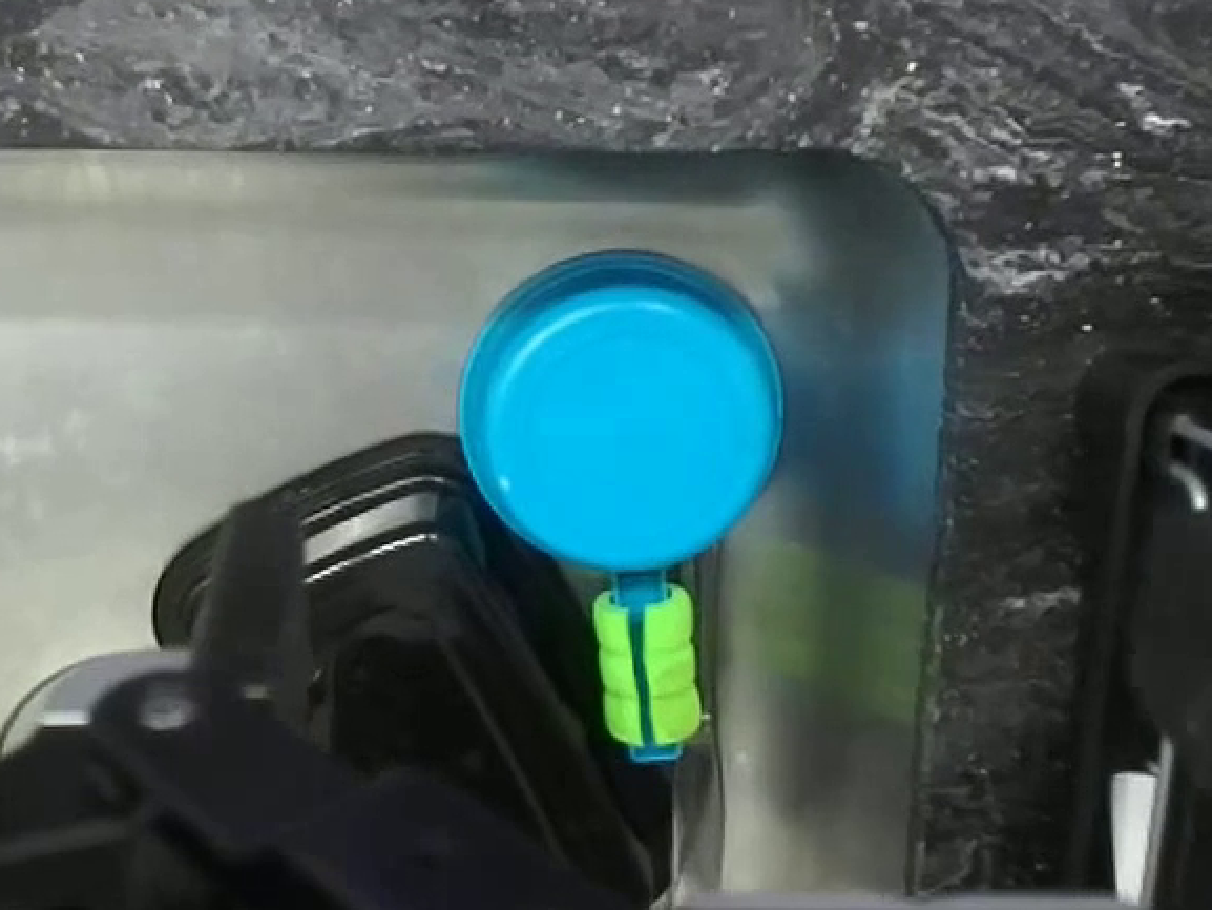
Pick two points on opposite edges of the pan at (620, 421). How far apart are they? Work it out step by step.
Physical size ≈ 9.7 cm
Opposite edges: (464, 456), (727, 529)
Apparent size = √((727 - 464)² + (529 - 456)²) = 273 px
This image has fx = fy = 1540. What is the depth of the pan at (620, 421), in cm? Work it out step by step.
Distance = focal length · physical size / apparent size = 1540 · 9.7 / 273 = 54.7 cm
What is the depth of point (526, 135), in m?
0.42
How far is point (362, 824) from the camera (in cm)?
9.4
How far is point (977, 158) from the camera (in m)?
0.42
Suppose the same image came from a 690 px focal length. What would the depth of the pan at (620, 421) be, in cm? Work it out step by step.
Distance = focal length · physical size / apparent size = 690 · 9.7 / 273 = 24.5 cm
